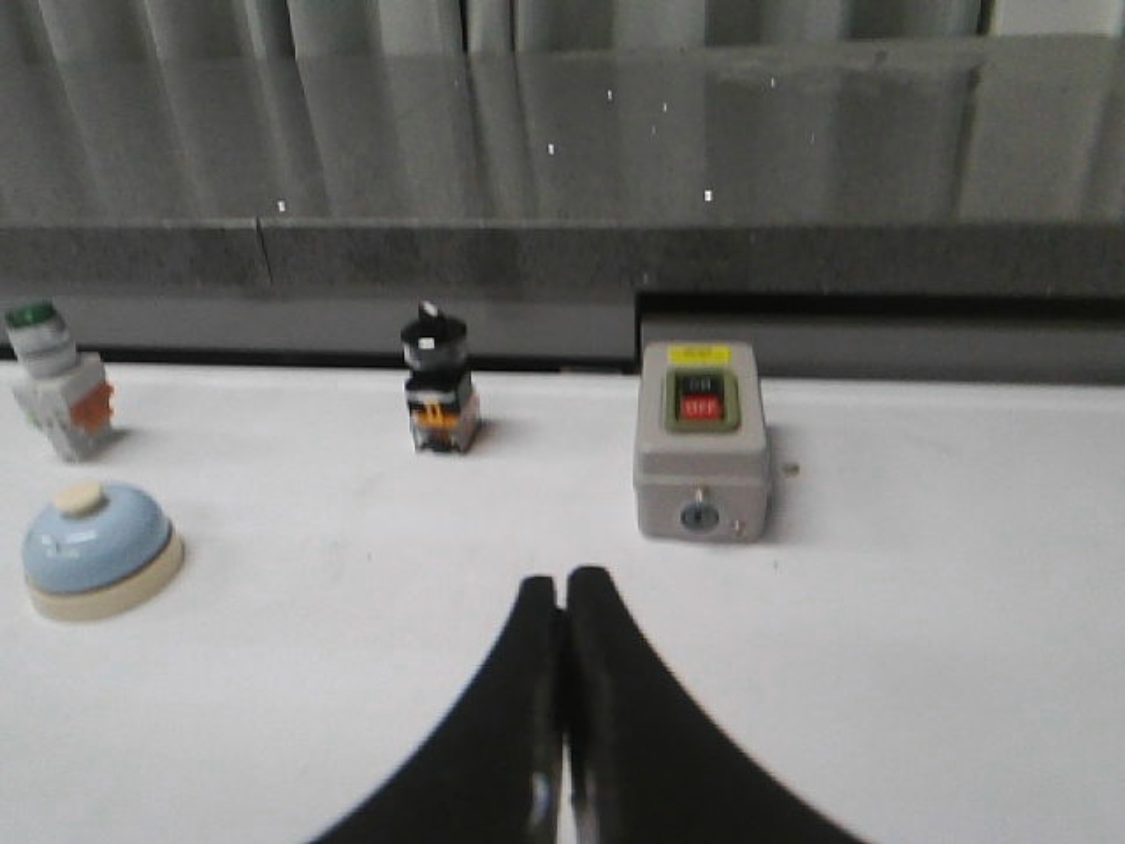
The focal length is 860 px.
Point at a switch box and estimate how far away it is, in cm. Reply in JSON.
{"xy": [700, 452], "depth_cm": 36.7}
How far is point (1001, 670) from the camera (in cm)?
31.9
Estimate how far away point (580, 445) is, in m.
0.468
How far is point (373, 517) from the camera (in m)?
0.423
